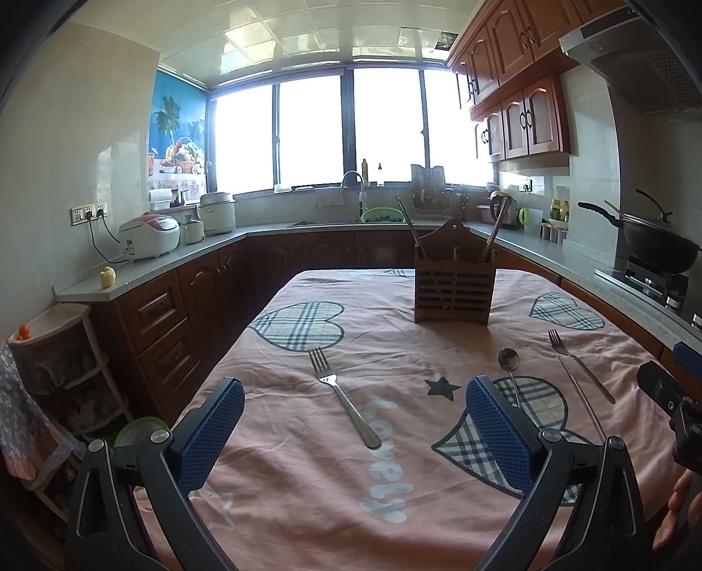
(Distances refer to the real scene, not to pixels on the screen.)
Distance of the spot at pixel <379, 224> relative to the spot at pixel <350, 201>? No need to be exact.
0.6 m
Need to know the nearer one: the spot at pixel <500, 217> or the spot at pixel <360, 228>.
the spot at pixel <500, 217>
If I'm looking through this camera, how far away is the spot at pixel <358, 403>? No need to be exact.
0.3 m
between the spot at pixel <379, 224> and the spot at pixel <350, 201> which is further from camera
the spot at pixel <350, 201>
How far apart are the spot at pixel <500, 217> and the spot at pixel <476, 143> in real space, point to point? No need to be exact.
1.9 m
